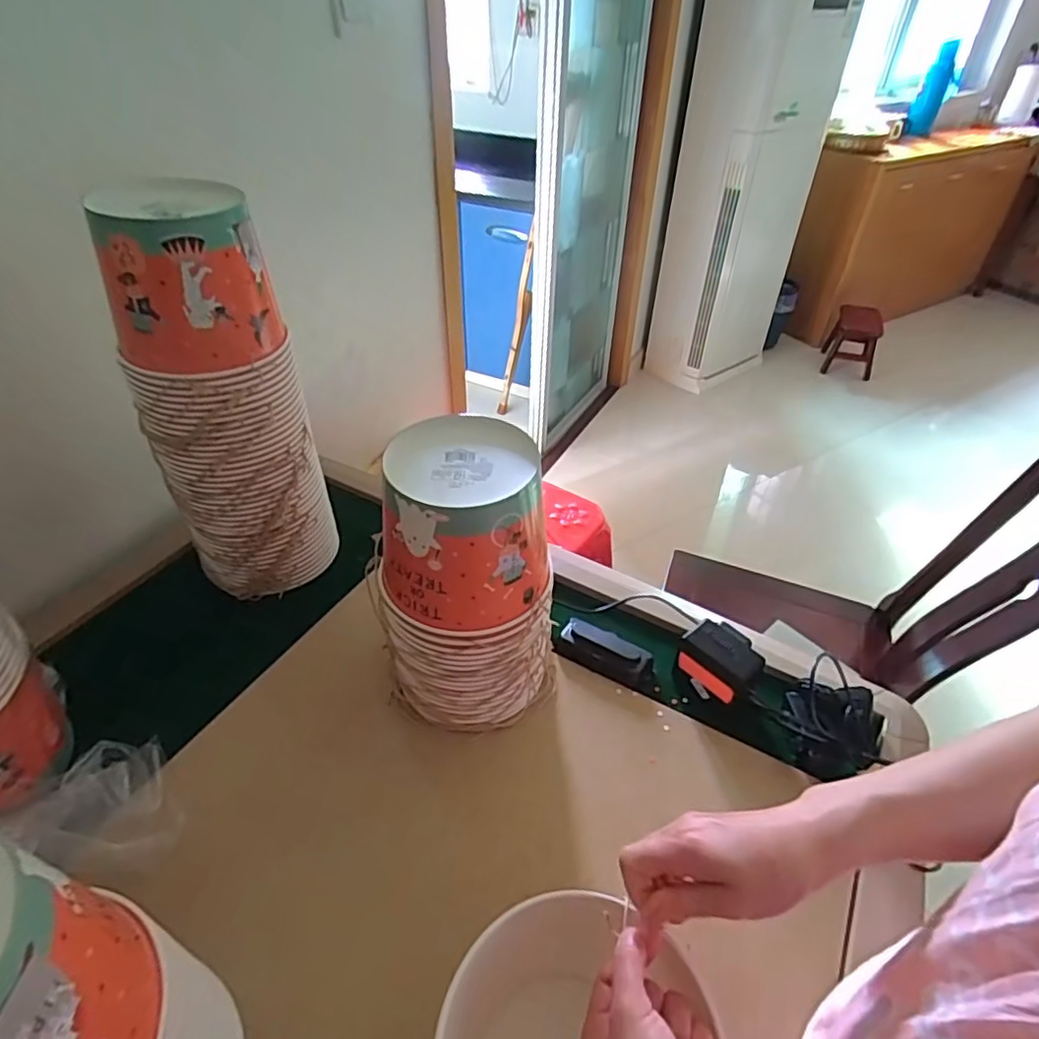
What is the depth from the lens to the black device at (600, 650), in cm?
70.4
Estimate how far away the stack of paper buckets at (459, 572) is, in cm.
59.3
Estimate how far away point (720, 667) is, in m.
0.639
